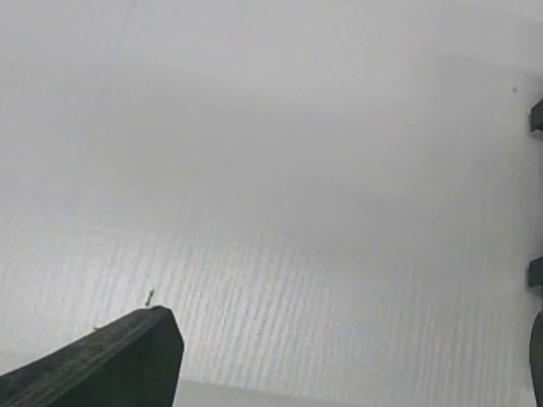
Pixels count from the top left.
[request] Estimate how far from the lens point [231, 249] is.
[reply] 33.5 centimeters.
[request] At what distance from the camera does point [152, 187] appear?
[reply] 34.2 centimeters.
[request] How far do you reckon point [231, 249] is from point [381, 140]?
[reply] 9.9 centimeters.
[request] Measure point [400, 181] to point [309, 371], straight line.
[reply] 11.0 centimeters.
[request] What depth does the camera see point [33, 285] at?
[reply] 32.3 centimeters.
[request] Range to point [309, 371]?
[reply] 32.0 centimeters.
